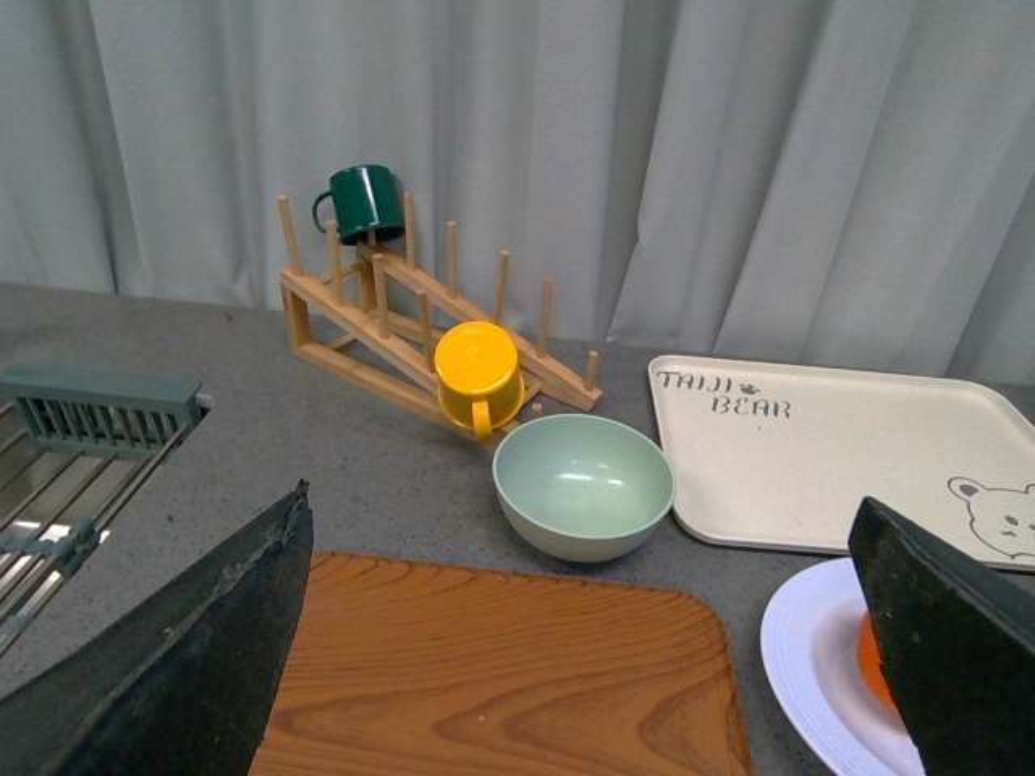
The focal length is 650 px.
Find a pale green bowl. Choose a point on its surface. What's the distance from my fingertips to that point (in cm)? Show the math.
Where the fingertips would meet: pixel (582, 514), depth ≈ 10.2 cm
Pale green bowl: pixel (584, 484), depth ≈ 53.7 cm
Forward = object depth - fingertip depth = 53.7 - 10.2 = 43.5 cm
Right of the fingertips ≈ 4.6 cm
Down from the fingertips ≈ 5.3 cm
Straight-line distance = √(forward² + right² + down²) = √(43.5² + 4.6² + 5.3²) = 44.1 cm
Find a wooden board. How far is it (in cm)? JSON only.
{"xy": [426, 670], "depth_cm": 39.4}
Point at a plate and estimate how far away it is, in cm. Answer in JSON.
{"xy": [811, 623], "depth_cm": 41.7}
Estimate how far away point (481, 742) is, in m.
0.358
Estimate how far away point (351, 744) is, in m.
0.354
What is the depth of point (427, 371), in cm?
60.3
